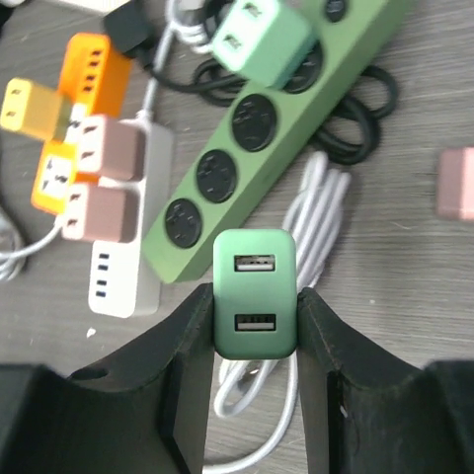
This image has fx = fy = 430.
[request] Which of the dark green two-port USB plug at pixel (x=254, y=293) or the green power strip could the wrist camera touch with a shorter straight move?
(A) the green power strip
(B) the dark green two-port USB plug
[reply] B
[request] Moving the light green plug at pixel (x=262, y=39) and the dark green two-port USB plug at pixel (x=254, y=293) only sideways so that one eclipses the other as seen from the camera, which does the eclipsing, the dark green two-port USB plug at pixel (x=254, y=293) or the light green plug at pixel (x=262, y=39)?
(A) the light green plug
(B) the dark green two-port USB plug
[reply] B
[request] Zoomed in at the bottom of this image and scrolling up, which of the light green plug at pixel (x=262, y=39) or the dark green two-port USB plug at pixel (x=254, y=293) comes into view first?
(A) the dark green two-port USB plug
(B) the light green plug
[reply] A
